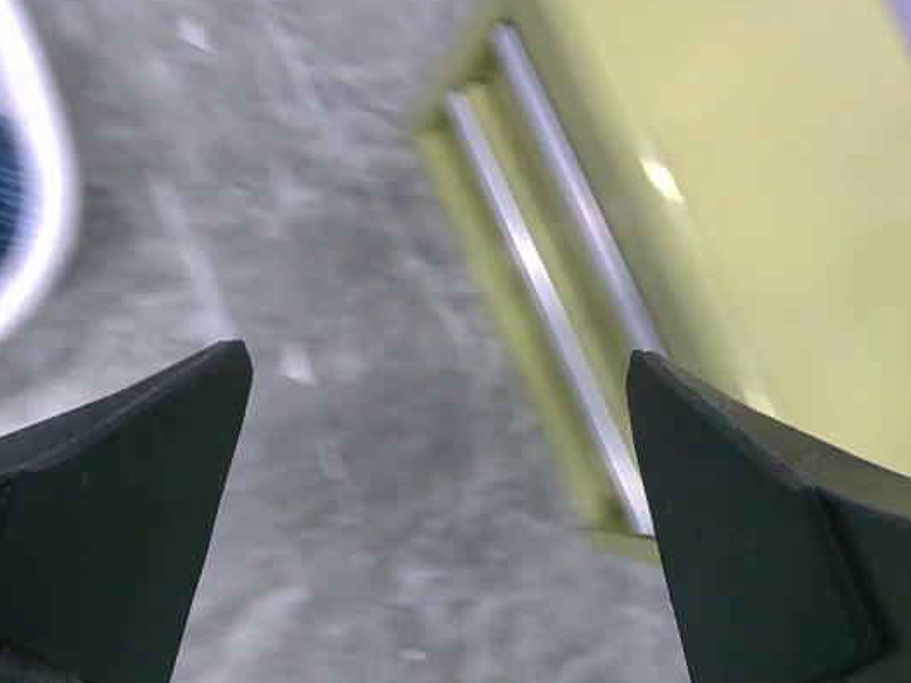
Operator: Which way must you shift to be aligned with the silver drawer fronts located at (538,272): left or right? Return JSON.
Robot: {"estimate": "right"}
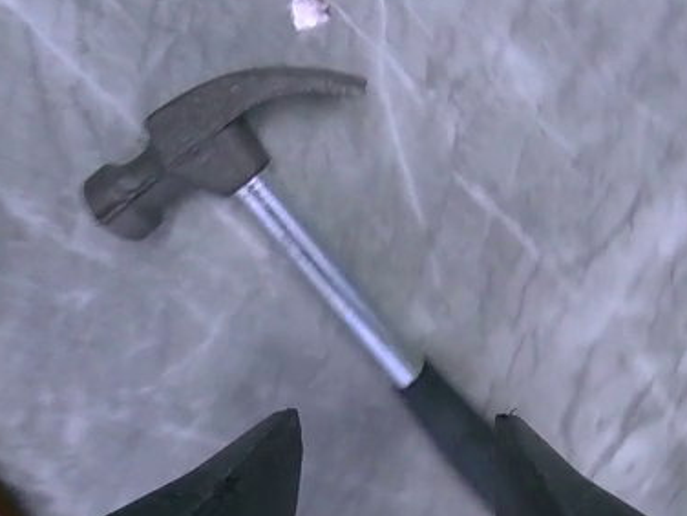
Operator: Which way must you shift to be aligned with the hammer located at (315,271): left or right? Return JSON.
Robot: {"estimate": "left"}
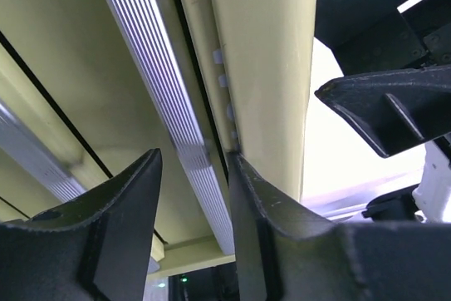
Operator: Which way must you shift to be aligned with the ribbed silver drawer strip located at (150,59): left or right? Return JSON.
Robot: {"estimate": "left"}
